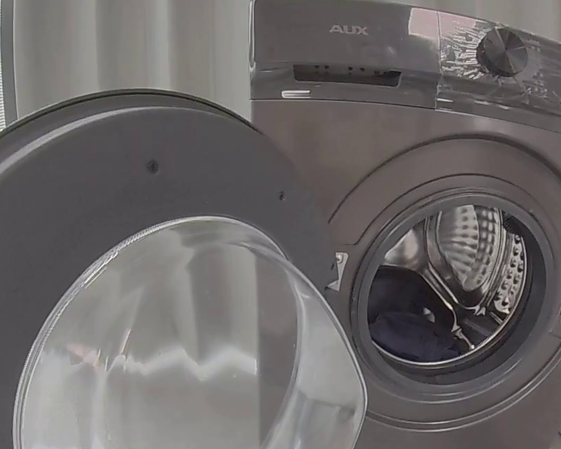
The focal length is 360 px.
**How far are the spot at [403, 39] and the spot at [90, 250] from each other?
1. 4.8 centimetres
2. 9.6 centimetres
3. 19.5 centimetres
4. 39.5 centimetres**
4

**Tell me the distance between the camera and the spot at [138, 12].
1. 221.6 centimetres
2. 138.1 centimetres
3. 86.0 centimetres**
3

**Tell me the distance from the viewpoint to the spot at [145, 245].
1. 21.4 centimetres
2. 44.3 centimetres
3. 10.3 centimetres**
1

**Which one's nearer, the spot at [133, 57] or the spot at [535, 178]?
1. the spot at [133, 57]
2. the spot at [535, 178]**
2

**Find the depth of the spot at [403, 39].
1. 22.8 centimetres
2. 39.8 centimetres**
2

